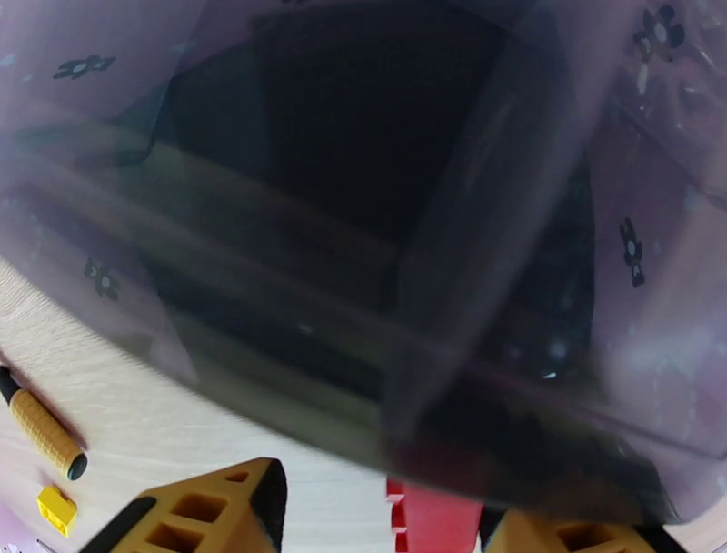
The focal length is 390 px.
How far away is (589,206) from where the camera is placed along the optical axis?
0.083 m

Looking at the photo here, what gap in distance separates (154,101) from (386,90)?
0.062 meters

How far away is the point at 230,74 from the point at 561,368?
0.119m

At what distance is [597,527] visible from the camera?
0.053 metres

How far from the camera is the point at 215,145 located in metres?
0.084

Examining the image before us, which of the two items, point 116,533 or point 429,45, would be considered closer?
point 116,533

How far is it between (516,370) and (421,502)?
44mm

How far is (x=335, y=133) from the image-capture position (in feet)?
0.272

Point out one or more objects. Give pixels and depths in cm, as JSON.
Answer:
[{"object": "red brick", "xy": [435, 519], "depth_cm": 8.2}]

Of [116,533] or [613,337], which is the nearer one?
[116,533]

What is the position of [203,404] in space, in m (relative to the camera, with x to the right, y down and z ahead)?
(-0.058, 0.039, 0.114)

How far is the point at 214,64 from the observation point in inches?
3.09

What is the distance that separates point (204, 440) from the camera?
4.75 inches

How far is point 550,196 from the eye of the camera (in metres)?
0.083

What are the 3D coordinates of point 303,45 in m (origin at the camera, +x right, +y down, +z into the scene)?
(-0.018, -0.058, 0.077)

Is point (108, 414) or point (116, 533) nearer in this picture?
point (116, 533)

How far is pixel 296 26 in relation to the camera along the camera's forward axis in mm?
76
